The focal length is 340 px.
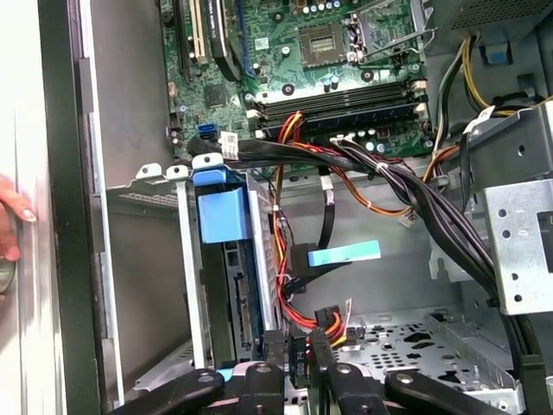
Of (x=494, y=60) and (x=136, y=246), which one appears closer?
(x=136, y=246)

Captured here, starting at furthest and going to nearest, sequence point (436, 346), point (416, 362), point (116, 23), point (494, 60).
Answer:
point (494, 60)
point (116, 23)
point (436, 346)
point (416, 362)

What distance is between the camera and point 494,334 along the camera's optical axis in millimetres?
244

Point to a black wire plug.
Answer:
(299,349)

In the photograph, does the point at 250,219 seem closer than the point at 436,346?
Yes

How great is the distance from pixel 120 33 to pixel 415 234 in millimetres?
305

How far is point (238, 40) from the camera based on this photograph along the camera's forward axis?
300 millimetres

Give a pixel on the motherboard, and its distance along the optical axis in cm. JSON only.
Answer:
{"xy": [346, 53], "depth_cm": 32.0}

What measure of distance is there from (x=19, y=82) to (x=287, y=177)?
0.330 m

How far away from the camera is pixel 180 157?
332 millimetres

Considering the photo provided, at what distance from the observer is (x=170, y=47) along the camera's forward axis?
1.134 feet

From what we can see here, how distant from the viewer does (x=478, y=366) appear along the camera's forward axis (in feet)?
0.646

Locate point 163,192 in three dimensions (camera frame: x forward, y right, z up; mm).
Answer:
(222, -72, 12)

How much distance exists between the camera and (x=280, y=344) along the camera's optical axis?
0.139 meters

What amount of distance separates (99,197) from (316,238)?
0.202 meters

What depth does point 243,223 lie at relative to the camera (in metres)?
0.186

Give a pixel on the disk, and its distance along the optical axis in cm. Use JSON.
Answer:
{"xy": [222, 216], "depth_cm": 18.3}

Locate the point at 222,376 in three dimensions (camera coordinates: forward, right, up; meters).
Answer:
(0.105, -0.016, -0.051)

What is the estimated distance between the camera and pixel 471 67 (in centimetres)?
31.4

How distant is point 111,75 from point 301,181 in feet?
0.598
